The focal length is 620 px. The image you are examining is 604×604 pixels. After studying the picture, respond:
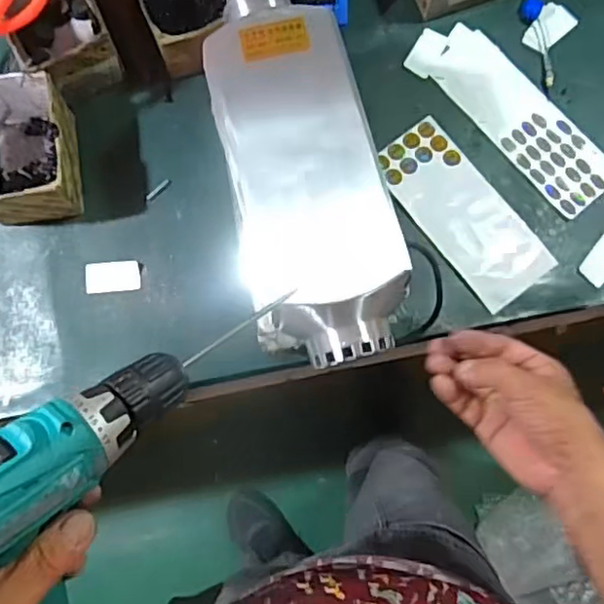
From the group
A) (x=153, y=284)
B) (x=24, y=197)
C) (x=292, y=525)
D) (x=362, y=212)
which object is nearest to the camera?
(x=362, y=212)

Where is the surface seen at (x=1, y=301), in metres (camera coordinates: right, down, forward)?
(-0.365, -0.002, 0.748)

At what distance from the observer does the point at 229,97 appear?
573 millimetres

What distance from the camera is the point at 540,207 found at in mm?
781

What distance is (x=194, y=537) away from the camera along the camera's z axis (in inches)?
55.63

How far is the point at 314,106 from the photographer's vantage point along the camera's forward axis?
1.875ft

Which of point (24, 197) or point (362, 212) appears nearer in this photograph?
point (362, 212)

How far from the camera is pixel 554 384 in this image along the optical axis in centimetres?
48.1

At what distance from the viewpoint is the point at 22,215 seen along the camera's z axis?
71.3cm

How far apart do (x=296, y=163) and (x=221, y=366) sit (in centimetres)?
24.7

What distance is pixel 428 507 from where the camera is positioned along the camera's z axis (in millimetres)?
686

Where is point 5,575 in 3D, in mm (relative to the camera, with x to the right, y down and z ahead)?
(-159, 145, 335)

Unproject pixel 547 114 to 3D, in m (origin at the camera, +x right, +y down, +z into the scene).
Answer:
(0.312, -0.240, 0.791)

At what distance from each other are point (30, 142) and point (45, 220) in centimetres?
10.7

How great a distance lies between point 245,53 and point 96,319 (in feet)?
1.18

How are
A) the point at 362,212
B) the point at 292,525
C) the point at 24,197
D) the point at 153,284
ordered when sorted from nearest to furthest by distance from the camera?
the point at 362,212 → the point at 24,197 → the point at 153,284 → the point at 292,525

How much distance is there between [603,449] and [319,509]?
106.2 centimetres

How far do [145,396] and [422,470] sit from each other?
55.2 centimetres

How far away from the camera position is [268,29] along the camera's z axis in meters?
0.59

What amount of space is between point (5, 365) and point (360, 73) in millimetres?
574

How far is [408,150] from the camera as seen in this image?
2.577 ft

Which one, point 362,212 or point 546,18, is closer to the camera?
point 362,212
